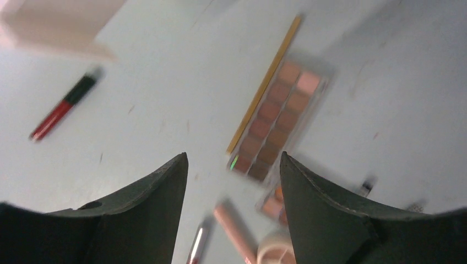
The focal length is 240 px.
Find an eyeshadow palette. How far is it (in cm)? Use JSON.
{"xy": [296, 88], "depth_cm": 24.0}
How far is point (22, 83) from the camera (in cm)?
27.0
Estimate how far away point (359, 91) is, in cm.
23.6
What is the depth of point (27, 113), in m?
0.276
